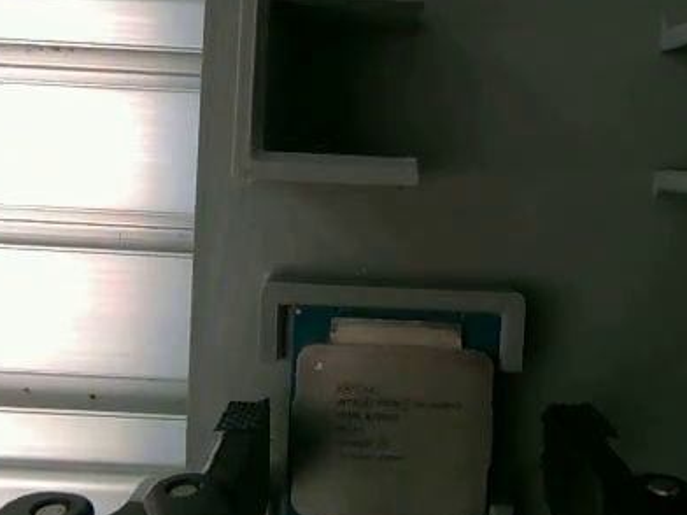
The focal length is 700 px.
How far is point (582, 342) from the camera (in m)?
0.164
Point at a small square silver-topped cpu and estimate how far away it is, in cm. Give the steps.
Location: (393, 419)
Endpoints: (291, 427), (489, 440)
Apparent span = sqrt((489 - 291)^2 + (440 - 427)^2) = 198 px
True span ≈ 4.3 cm
Depth = focal length * true span / apparent span = 700 * 4.3 / 198 = 15.2 cm
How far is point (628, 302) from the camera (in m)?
0.164
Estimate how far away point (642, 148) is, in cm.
16.3
